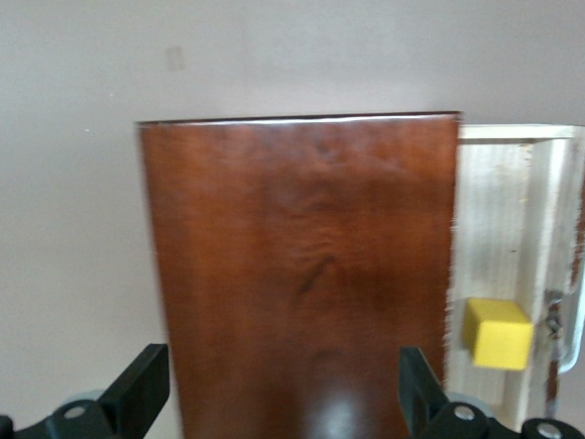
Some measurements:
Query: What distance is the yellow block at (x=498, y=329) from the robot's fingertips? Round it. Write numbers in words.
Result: Twenty-eight centimetres
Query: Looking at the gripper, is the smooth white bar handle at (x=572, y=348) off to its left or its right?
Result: Right
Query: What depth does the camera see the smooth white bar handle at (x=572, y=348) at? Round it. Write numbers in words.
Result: Thirty-eight centimetres
